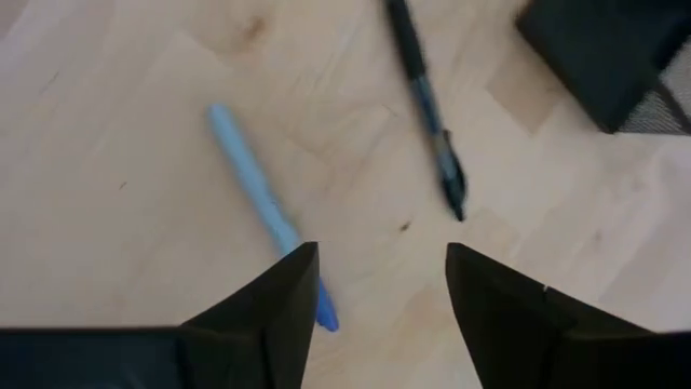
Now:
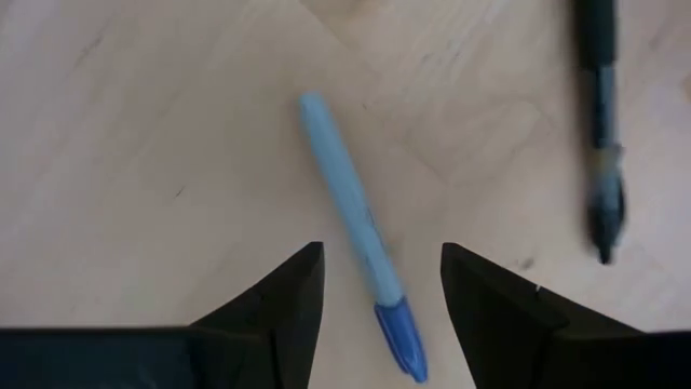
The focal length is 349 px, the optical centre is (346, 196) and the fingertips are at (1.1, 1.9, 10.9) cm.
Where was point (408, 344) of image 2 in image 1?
[322, 304]
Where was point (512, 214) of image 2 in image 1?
[384, 187]
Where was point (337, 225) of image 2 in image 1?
[245, 205]
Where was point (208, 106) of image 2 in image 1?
[139, 119]
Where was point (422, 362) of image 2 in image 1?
[334, 316]
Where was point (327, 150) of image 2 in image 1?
[232, 146]
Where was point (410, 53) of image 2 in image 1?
[287, 75]
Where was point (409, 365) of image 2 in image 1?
[323, 319]
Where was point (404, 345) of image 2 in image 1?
[319, 306]
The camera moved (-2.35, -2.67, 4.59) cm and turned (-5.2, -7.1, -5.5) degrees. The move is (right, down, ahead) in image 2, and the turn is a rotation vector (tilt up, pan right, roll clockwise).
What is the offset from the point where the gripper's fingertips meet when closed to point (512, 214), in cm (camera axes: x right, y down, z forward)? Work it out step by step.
Match in image 1: (384, 187)
Lens distortion: small
Corrected for the turn = (384, 187) rotated by (5.2, 7.1, 5.5) degrees = (431, 161)
Disparity in x = 431 - 512 = -81 px
Pixels from centre = 431 - 346 = 85 px
Depth = (focal length × move right - pixels from centre × move ahead) / disparity = (349 × (-2.35) - 85 × 4.59) / (-81) = (-820.15 - 390.15) / (-81) = -1210.3 / (-81) = 14.9 cm
Right of the camera = (x - centre x) × depth / focal length = (512 - 346) × 14.9 / 349 = 7.1 cm
Down from the camera = (y - centre y) × depth / focal length = (214 - 196) × 14.9 / 349 = 0.8 cm
Offset = (right, down, depth) - fingertips = (7.1, 0.8, 14.9) - (1.1, 1.9, 10.9) = (6.0, -1.1, 4.0) cm
Between the fingers? no
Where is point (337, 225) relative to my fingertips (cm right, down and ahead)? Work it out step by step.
Match in image 1: (245, 205)
Lens distortion: small
Corrected for the turn = (245, 205) rotated by (5.2, 7.1, 5.5) degrees = (291, 166)
Disparity in y = 166 - 225 = -59 px
Pixels from centre = 166 - 196 = -30 px
Depth = (focal length × move down - pixels from centre × move ahead) / disparity = (349 × (-2.67) - (-30) × 4.59) / (-59) = (-931.83 - (-137.7)) / (-59) = -794.13 / (-59) = 13.5 cm
Right of the camera = (x - centre x) × depth / focal length = (337 - 346) × 13.5 / 349 = -0.3 cm
Down from the camera = (y - centre y) × depth / focal length = (225 - 196) × 13.5 / 349 = 1.1 cm
Offset = (right, down, depth) - fingertips = (-0.3, 1.1, 13.5) - (1.1, 1.9, 10.9) = (-1.4, -0.8, 2.6) cm
Between the fingers? no
